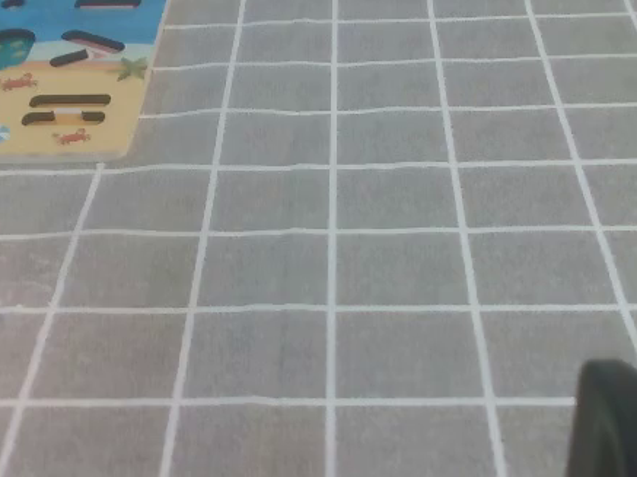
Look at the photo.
Question: Compare the spot at (494, 321) with the spot at (593, 174): which one is closer to the camera?
Answer: The spot at (494, 321) is nearer.

Question: Need depth of the spot at (9, 432) from the camera.
Answer: Looks like 262 mm.

Question: Compare the depth of the spot at (423, 126) and the spot at (142, 429). Which is farther?
Answer: The spot at (423, 126), by depth.

Question: What's the distance from my viewpoint to the spot at (61, 404)?
Answer: The depth is 269 mm.

Question: Find the depth of the spot at (24, 343).
Answer: Estimated at 288 mm.

Question: Determine the distance from the spot at (423, 126) to the spot at (61, 404).
Answer: Looks like 188 mm.

